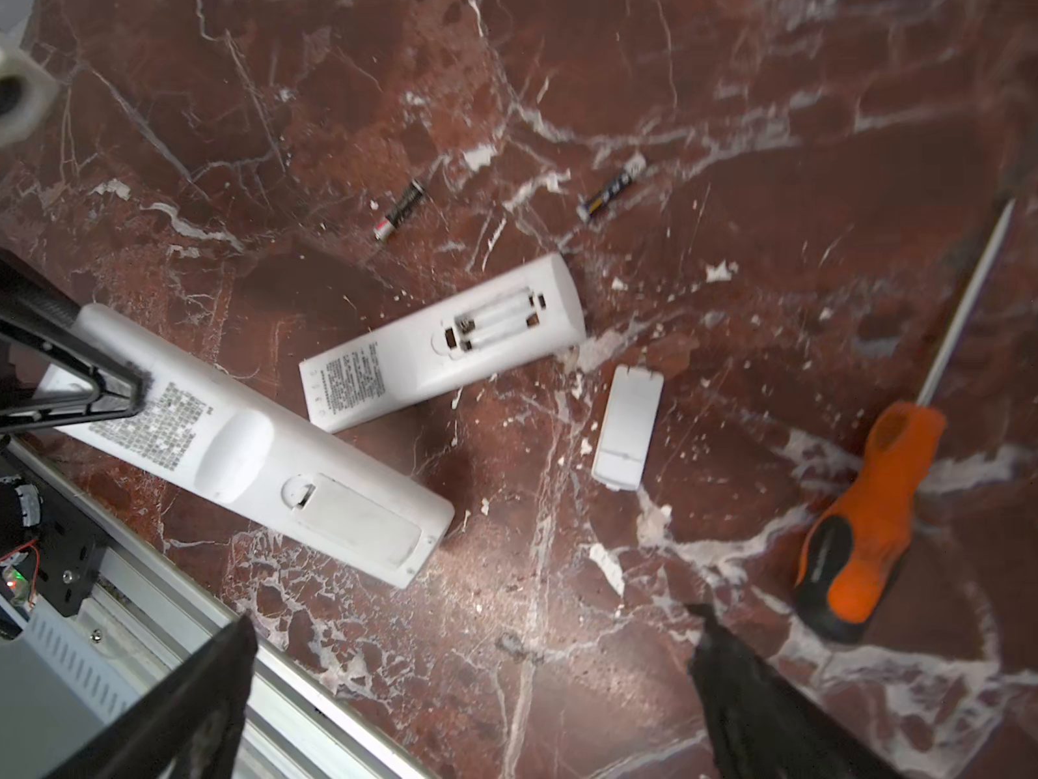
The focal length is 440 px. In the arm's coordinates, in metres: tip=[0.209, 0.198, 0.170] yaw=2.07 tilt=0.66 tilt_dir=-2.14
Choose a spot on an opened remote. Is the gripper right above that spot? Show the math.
Opened remote: pixel (440, 343)
Going straight down, the gripper lands at: (565, 516)
Error right in the image ≈ -0.067 m
Error up in the image ≈ 0.094 m
Image right, in the arm's axes = (cos(yaw), sin(yaw)) = (cos(2.07), sin(2.07)) = (-0.479, 0.878)
Image up, in the arm's axes = (-sin(yaw), cos(yaw)) = (-0.878, -0.479)
Move = error right × image right + error up × image up = -0.067 × (-0.479, 0.878) + 0.094 × (-0.878, -0.479) = (-0.050, -0.104) m
Goal = tip + move = (0.209, 0.198) + (-0.050, -0.104) = (0.159, 0.094) m
Length of the move = √((-0.050)² + (-0.104)²) = 0.115 m
Lined up (within 0.02 m)? 0.115 ≥ 0.02, so no
